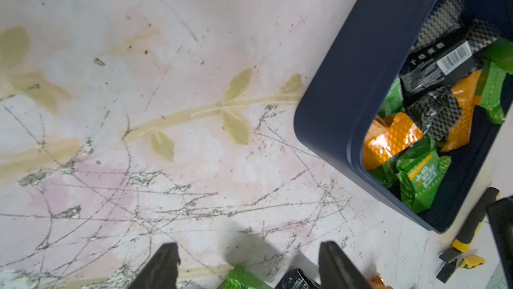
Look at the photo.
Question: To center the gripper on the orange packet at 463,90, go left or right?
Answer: right

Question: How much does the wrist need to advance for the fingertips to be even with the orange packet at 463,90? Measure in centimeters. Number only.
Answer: 15.4

